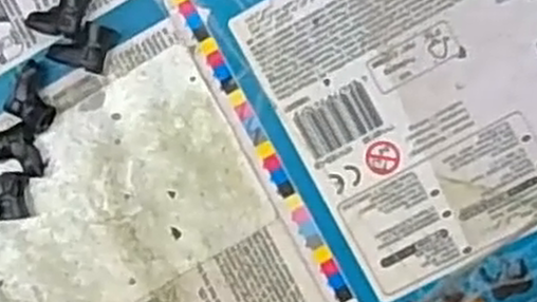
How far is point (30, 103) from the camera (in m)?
0.277
